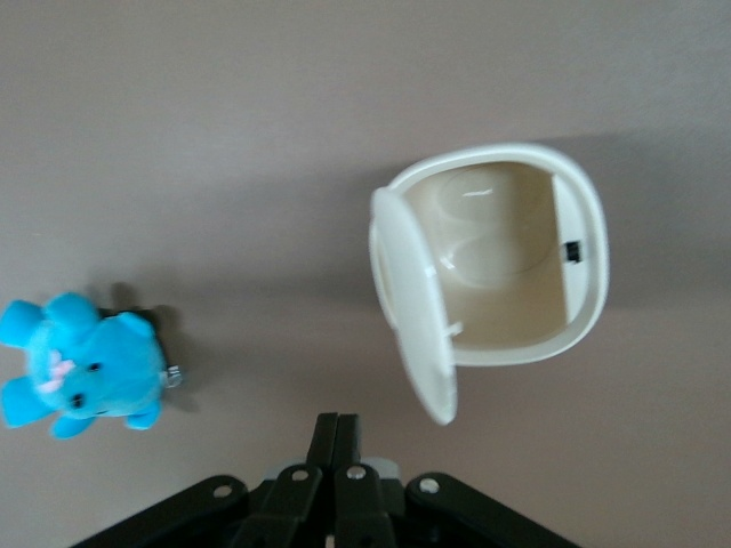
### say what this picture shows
A black gripper points at a plain surface holding a blue plush toy and a white container with its lid open.

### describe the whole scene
A plain grey-beige surface is seen from above, with a bright blue plush toy on the left and an open white container on the right. A black gripper with closed fingers comes in from the bottom edge. Soft shadows fall around both objects.

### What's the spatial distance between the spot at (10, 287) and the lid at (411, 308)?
643 mm

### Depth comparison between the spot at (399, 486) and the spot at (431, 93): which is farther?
the spot at (431, 93)

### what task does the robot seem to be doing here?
It looks like a pick-and-place setup, possibly putting the blue plush toy into the open white container.

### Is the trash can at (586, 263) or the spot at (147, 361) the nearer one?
the trash can at (586, 263)

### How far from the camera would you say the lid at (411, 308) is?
221 mm

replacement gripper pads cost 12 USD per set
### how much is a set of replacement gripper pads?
12 USD

